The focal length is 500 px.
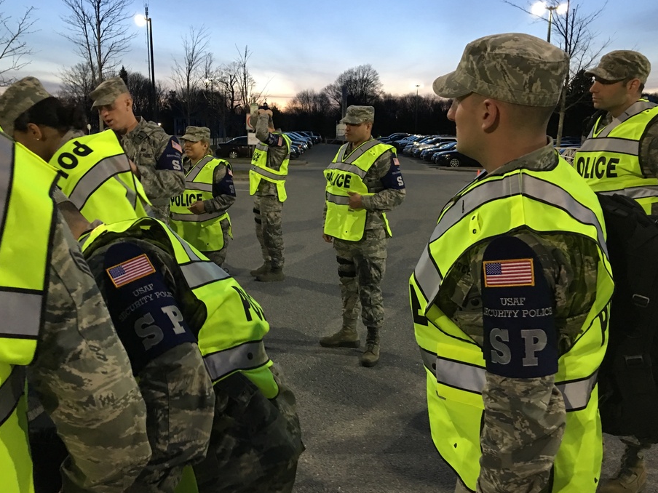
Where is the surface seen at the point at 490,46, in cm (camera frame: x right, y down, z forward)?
(48, -60, 149)

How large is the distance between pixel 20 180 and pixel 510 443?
4.20 ft

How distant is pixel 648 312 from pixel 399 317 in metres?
3.96

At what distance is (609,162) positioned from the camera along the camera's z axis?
147 inches

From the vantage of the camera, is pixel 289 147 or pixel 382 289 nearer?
pixel 382 289

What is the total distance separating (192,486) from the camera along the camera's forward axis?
158 centimetres

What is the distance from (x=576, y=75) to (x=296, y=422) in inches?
806

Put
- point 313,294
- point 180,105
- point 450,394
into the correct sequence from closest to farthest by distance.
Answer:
point 450,394 → point 313,294 → point 180,105

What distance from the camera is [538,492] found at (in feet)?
4.87

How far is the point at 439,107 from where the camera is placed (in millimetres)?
75342

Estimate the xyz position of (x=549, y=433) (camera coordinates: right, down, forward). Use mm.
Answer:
(574, 486, 1302)

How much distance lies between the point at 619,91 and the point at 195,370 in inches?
149

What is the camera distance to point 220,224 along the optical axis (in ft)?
18.7

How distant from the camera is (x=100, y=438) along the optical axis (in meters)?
1.07

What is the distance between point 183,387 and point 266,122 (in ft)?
21.3

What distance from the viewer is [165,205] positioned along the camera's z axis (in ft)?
17.2

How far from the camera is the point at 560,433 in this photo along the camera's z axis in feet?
4.36

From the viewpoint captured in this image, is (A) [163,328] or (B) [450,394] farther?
(B) [450,394]

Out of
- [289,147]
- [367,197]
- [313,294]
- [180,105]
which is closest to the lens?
[367,197]

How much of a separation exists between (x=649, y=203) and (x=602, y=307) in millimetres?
2601

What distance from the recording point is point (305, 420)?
3.58 meters

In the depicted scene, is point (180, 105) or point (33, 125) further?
point (180, 105)

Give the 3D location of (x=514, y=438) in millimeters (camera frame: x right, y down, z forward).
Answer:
(483, 498, 1299)
